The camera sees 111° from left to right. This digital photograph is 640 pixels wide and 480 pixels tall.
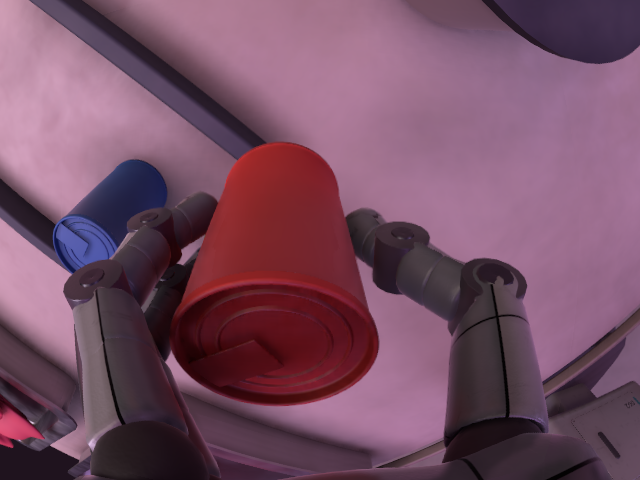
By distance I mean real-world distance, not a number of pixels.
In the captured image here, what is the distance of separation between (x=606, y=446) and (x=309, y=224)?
76.4 cm

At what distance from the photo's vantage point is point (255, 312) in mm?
74

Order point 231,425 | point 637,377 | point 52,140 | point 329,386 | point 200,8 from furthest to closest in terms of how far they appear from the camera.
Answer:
point 637,377
point 231,425
point 52,140
point 200,8
point 329,386

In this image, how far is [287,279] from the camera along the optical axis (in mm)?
65

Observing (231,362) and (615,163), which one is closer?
(231,362)

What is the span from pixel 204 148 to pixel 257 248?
185 mm

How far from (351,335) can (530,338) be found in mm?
44

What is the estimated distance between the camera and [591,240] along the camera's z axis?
0.306m

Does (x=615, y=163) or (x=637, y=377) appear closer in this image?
(x=615, y=163)

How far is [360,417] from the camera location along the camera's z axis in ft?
1.583

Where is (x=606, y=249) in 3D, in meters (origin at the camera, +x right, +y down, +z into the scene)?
(0.374, 0.012, 0.318)

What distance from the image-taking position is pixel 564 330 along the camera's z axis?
0.406m

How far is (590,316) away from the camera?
397mm

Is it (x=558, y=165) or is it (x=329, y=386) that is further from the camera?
(x=558, y=165)

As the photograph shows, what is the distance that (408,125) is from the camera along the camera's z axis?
0.751ft

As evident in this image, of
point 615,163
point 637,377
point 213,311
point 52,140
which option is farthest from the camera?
point 637,377

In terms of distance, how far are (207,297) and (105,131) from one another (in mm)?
223

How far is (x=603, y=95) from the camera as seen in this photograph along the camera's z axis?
8.22 inches

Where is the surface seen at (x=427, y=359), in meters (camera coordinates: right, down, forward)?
(0.141, 0.157, 0.398)

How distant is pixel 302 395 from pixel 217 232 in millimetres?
56

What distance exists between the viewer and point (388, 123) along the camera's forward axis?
0.747 feet

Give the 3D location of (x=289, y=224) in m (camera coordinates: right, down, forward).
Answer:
(-0.008, -0.004, 0.083)

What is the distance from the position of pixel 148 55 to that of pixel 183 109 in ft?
0.161
